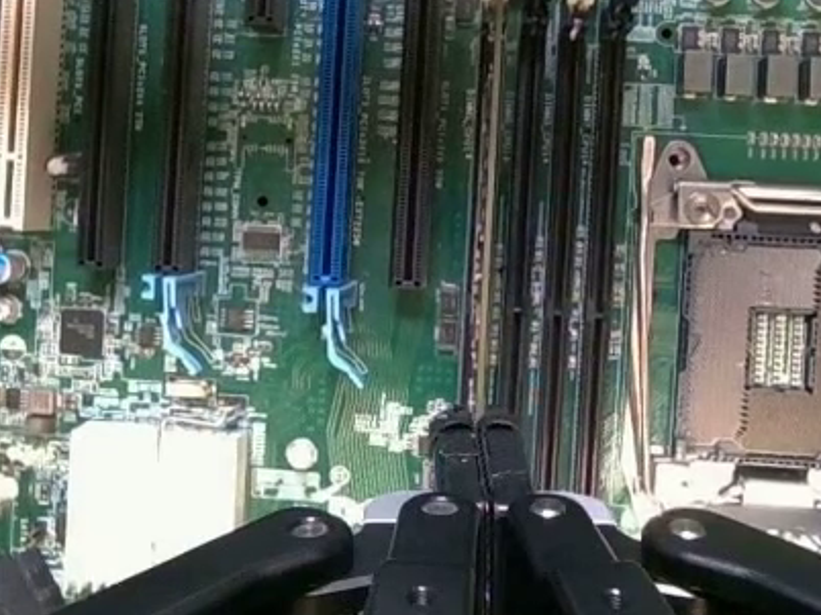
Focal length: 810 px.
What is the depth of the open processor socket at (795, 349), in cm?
20.3
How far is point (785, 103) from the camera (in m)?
0.20
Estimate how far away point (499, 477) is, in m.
0.13
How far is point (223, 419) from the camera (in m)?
0.21
